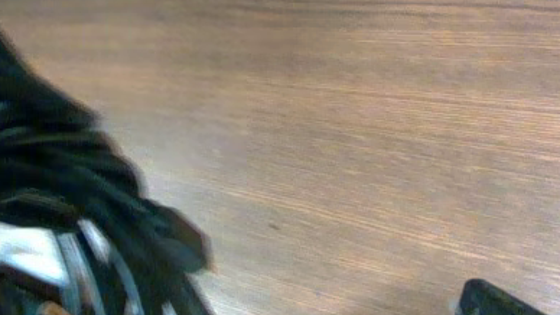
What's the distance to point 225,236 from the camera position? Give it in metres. 0.426 m
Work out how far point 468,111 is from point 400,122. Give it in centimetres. 4.9 cm
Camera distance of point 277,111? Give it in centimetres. 41.9 cm
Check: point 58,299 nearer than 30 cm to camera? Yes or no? no
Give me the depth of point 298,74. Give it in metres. 0.415 m
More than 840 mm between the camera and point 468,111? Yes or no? no
